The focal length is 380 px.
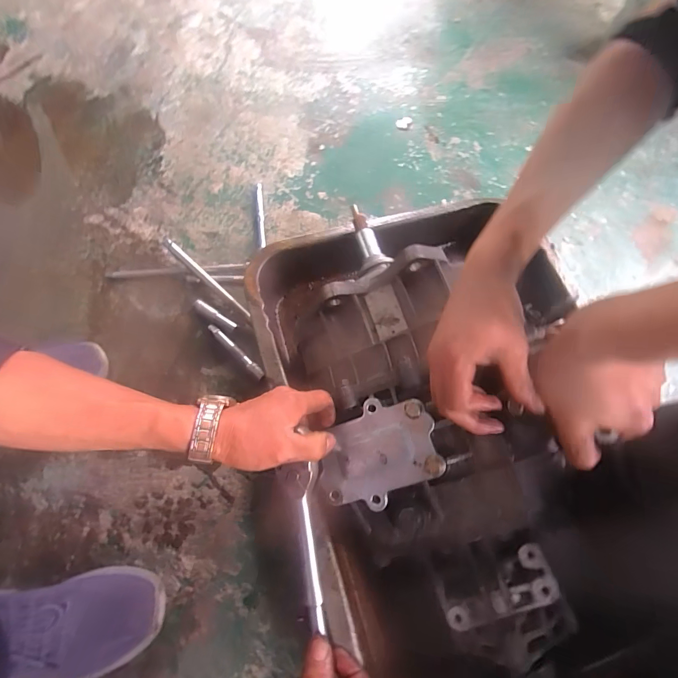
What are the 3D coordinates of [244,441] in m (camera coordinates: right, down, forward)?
(-0.079, 0.086, 0.317)

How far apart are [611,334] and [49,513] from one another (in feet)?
2.13

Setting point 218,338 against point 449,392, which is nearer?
point 449,392

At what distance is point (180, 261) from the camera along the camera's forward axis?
644mm

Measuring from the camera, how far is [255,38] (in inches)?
35.30

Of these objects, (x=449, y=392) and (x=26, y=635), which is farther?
(x=26, y=635)

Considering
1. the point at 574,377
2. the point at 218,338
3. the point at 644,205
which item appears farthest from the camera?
the point at 644,205

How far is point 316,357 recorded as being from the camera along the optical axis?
445 millimetres

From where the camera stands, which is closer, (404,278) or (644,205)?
(404,278)

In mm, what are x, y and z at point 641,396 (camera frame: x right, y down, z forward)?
(220, 42, 274)

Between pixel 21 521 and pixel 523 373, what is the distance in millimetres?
621

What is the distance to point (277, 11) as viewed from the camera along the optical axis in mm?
938

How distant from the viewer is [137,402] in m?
0.32

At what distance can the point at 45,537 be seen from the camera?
480mm

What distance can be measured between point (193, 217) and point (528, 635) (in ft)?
2.41

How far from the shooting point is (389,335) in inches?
16.59

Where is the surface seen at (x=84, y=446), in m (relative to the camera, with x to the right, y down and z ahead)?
(-0.210, 0.089, 0.312)

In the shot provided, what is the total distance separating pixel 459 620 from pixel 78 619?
39.4 centimetres

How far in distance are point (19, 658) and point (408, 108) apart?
1.04m

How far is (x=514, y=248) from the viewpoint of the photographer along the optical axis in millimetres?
296

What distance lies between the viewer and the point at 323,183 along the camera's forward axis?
2.384 ft

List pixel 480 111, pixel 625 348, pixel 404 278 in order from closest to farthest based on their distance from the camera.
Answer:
1. pixel 625 348
2. pixel 404 278
3. pixel 480 111

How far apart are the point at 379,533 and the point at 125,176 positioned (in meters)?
0.79
